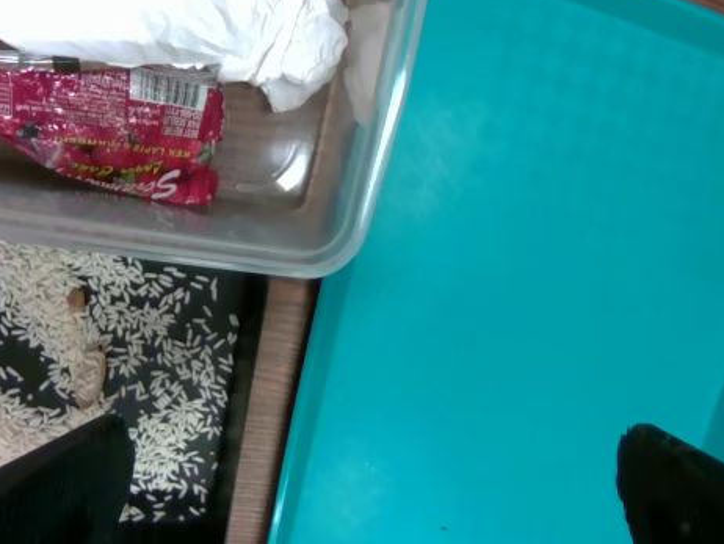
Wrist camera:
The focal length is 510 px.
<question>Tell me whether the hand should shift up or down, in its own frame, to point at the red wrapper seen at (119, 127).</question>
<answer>Up</answer>
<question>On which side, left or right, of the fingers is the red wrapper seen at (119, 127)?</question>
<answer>Left</answer>
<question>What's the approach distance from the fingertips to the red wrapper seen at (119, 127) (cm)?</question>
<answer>15.9 cm</answer>
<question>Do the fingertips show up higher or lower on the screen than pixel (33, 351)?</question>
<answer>Lower</answer>
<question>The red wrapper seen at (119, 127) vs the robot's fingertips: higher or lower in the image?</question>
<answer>Higher</answer>
